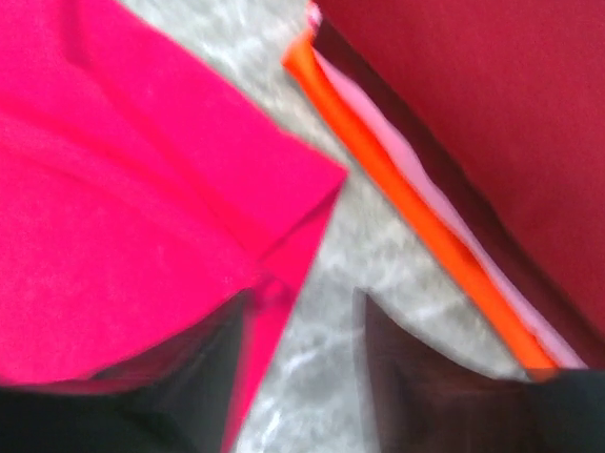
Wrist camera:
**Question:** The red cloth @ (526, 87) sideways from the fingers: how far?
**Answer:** 0.062 metres to the right

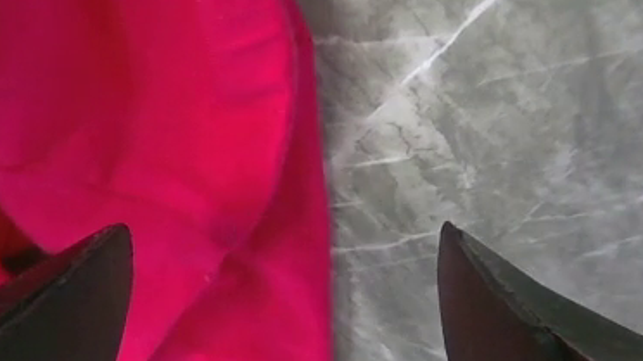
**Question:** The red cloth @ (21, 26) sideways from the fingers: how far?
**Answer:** 0.065 metres to the left

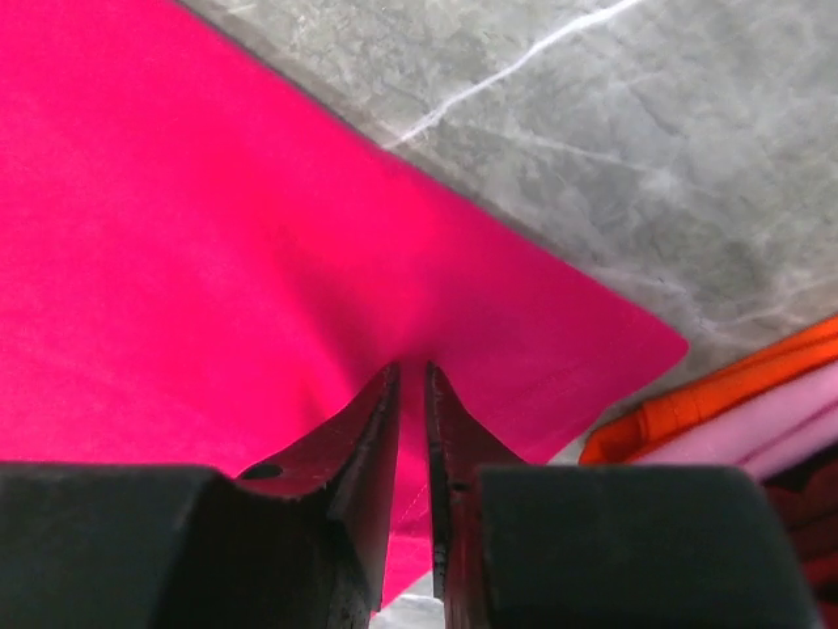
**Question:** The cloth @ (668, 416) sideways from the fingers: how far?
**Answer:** 0.079 metres to the right

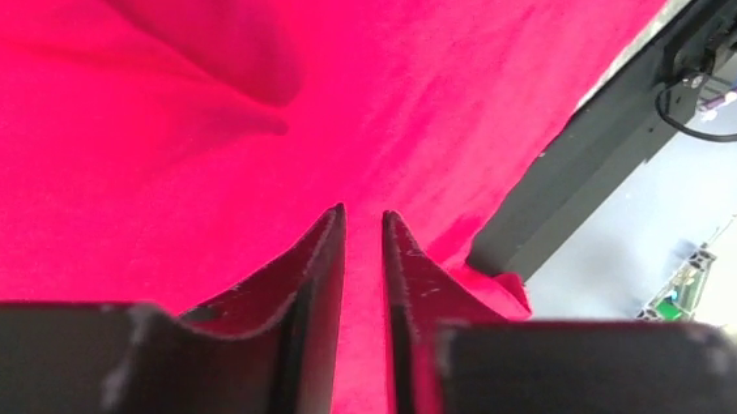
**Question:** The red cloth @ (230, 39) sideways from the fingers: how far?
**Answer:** 0.041 metres to the left

